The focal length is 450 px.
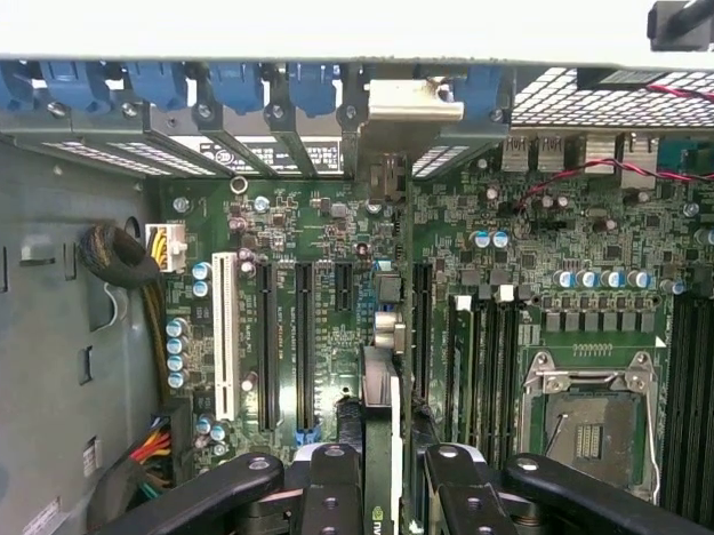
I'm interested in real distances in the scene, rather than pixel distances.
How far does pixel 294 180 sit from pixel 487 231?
0.10 meters

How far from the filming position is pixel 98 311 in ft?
0.61

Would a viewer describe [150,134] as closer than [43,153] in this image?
Yes

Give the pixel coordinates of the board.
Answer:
(334, 223)

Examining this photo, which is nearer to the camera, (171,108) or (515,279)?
(171,108)

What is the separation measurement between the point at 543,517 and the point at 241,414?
0.591 feet

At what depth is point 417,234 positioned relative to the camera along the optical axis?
23.7cm

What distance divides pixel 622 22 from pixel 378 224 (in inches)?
6.21

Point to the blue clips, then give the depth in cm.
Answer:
(238, 85), 11.2 cm

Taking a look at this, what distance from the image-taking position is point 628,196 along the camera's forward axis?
0.774 ft

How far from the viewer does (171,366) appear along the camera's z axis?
0.23 m

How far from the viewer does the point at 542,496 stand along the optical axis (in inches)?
3.66

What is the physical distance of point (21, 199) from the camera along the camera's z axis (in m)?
0.14

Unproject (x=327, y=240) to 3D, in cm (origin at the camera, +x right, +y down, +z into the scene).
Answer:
(-1.5, -1.4, 23.6)

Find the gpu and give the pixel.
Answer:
(380, 417)

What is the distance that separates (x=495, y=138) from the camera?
12.9cm

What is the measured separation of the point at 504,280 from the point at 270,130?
15.5cm

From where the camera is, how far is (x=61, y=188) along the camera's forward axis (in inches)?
6.42

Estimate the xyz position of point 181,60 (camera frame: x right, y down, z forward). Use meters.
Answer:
(-0.034, -0.040, 0.086)

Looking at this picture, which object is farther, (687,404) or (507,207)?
(687,404)
